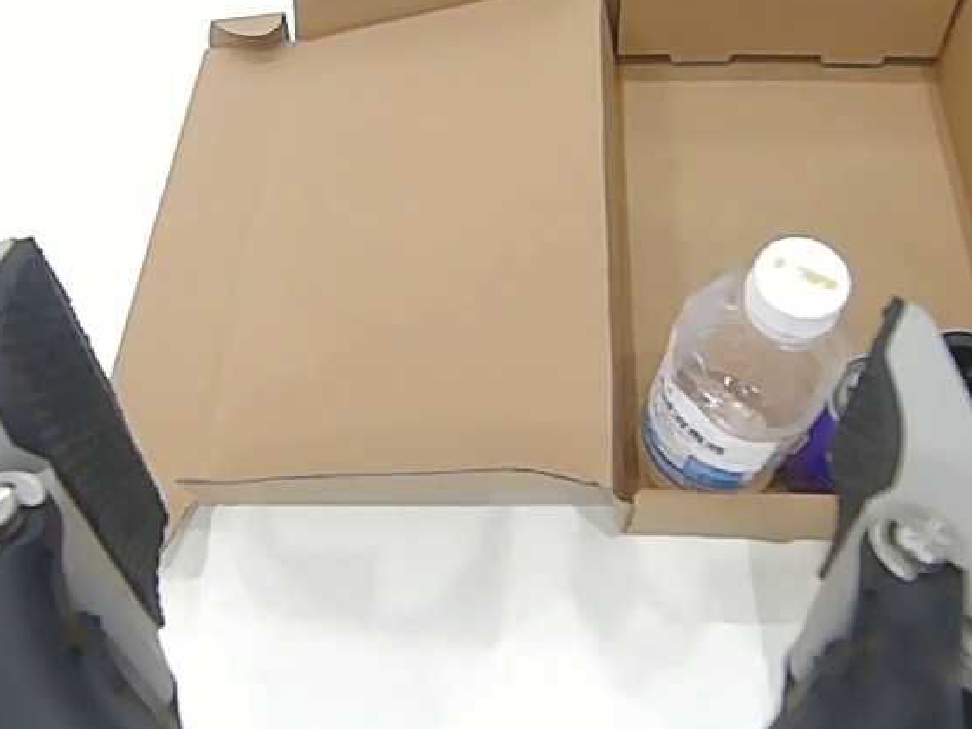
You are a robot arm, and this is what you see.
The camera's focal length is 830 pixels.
The real width of the white cap at (801, 284) is roughly 3.0 centimeters.
A string stretched from the bottle at (754, 354) to the white cap at (801, 284) would measure 3.5 centimeters.
The depth of the bottle at (754, 354) is 28.6 centimeters.
The distance between the lens and the white cap at (801, 284) is 26.1 centimeters.
